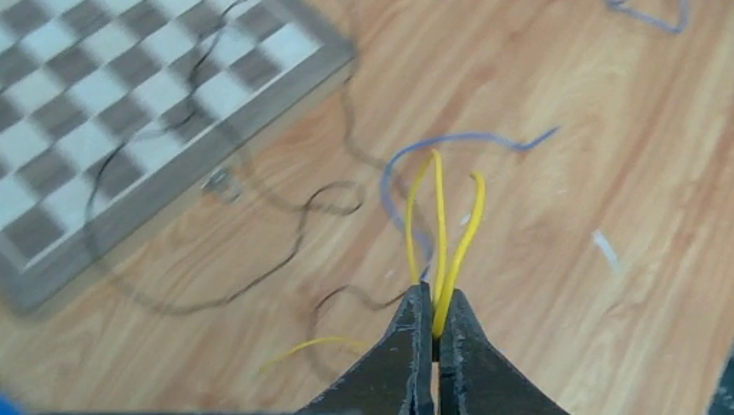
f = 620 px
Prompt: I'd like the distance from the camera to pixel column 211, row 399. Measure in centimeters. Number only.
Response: 40.2

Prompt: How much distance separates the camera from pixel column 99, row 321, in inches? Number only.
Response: 16.7

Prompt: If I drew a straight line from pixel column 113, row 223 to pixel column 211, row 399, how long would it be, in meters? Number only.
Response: 0.131

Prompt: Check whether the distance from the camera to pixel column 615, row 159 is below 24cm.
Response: no

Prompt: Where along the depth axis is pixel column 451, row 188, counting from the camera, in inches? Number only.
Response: 18.1

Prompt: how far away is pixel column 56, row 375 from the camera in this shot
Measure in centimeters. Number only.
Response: 41.0

